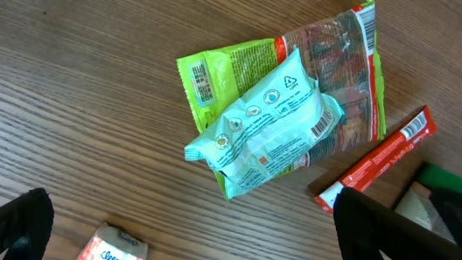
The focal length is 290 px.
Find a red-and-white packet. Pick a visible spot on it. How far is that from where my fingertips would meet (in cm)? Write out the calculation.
Where the fingertips would meet: at (192, 203), depth ≈ 9.5 cm
Red-and-white packet: at (420, 128), depth ≈ 29.5 cm
Forward = object depth - fingertip depth = 29.5 - 9.5 = 20.0 cm
Right of the fingertips ≈ 23.7 cm
Down from the fingertips ≈ -0.8 cm
Straight-line distance = √(forward² + right² + down²) = √(20.0² + 23.7² + (-0.8)²) = 31.0 cm
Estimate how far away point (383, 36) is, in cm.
26.7
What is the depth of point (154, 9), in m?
0.225
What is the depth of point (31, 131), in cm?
23.4
